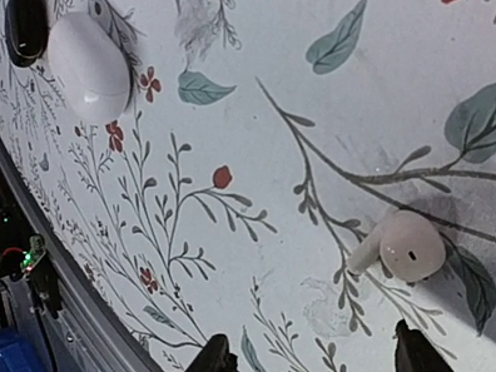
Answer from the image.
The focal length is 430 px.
Distance, please: fingertips to the white stemmed earbud. (Use 'NOT_FOUND' if it's out of view.) -> about 1.3 in
